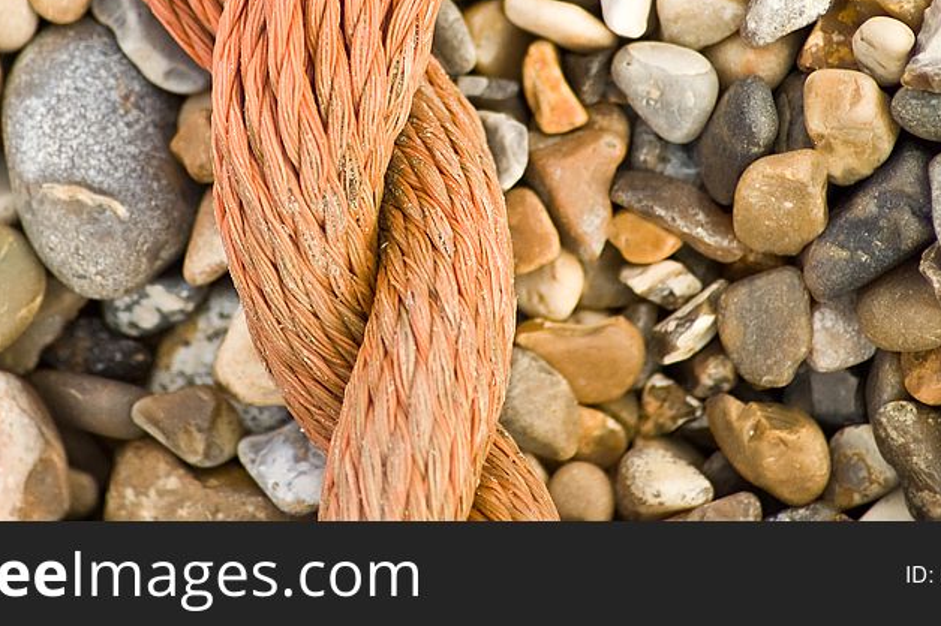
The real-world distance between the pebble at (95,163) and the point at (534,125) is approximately 11 cm.
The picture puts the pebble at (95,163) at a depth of 47 cm.
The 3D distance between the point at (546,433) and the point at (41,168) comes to 14 cm.
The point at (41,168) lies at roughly 47 cm from the camera.
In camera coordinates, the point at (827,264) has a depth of 46 cm.
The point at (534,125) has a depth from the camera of 49 cm.
